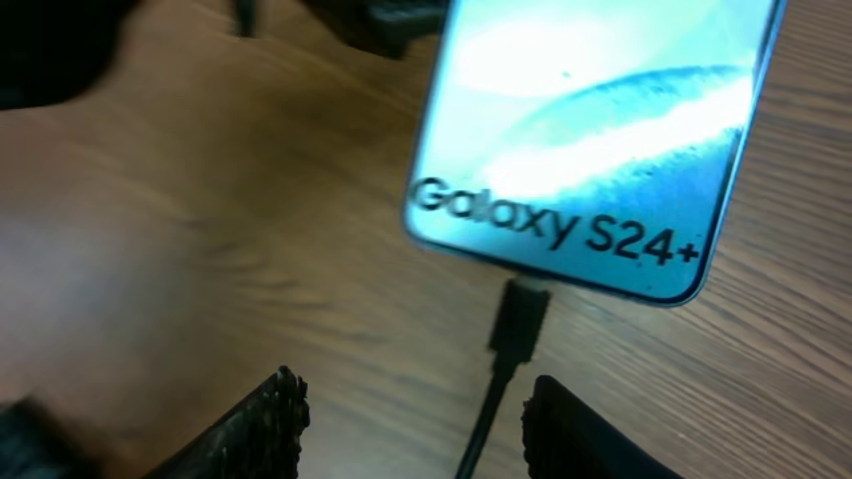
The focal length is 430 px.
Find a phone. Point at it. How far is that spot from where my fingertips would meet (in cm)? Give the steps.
Where the fingertips would meet: pixel (420, 396), depth ≈ 9.5 cm
Phone: pixel (595, 92), depth ≈ 10.0 cm
Ahead = object depth − fingertip depth = 10.0 − 9.5 = 0.5 cm
Right of the fingertips ≈ 4.1 cm
Down from the fingertips ≈ -6.9 cm
Distance = √(ahead² + right² + down²) = √(0.5² + 4.1² + (-6.9)²) = 8.0 cm
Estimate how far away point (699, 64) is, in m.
0.09
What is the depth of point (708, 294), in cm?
26.2
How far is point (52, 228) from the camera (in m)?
0.39
